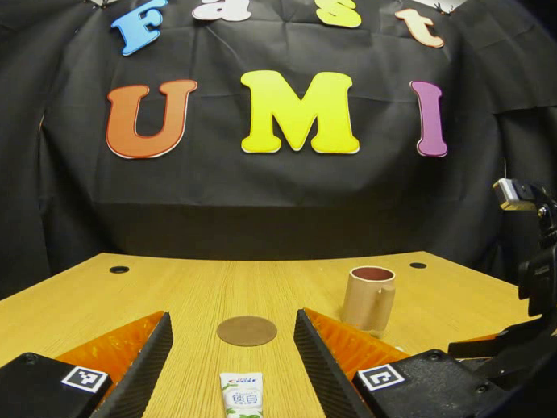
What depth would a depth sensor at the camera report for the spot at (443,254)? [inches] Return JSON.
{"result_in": 30.8}
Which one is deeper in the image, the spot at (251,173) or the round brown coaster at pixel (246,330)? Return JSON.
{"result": "spot at (251,173)"}
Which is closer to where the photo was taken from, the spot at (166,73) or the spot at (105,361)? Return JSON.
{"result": "spot at (105,361)"}
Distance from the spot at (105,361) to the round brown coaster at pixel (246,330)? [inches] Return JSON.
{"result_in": 11.8}
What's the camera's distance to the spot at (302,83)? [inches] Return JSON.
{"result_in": 26.9}
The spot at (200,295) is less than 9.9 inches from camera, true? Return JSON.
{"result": false}
